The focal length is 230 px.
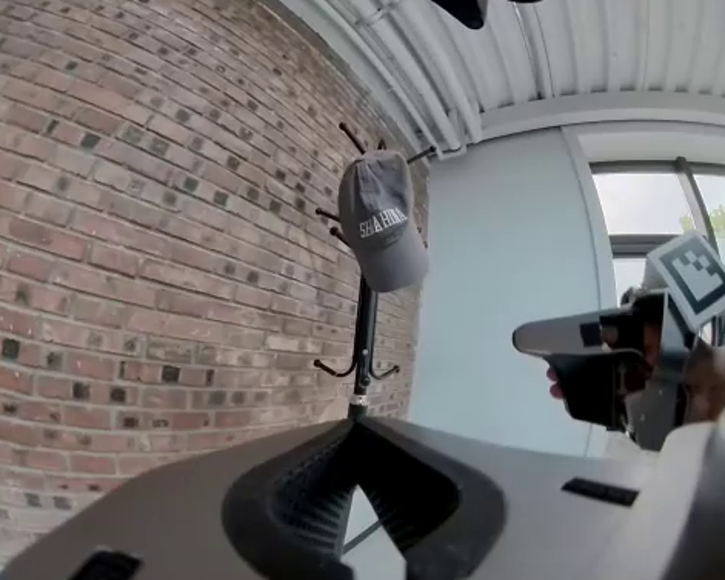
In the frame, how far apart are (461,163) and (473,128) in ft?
1.461

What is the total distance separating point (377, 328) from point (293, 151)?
2.867ft

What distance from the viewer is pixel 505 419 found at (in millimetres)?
1157

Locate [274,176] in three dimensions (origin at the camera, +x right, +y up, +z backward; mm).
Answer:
(-291, 386, -712)

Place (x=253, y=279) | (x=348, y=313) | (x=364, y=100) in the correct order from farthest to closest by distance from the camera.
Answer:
1. (x=364, y=100)
2. (x=348, y=313)
3. (x=253, y=279)

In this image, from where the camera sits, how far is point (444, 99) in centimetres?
142.9

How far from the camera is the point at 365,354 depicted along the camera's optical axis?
1.900ft

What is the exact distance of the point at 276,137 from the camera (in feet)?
2.329

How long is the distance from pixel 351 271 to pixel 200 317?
2.068 feet

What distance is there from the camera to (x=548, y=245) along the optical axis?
4.194ft

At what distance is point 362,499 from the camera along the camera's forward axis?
0.963 metres

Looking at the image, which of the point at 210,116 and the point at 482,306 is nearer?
the point at 210,116

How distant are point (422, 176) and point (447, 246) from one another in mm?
608

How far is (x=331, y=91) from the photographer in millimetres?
932

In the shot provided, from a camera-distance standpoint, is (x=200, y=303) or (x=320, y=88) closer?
(x=200, y=303)

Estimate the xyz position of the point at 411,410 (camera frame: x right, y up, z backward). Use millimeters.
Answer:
(338, -813, -1443)

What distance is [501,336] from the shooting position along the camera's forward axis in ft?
4.298

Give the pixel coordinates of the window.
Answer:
[639, 216]
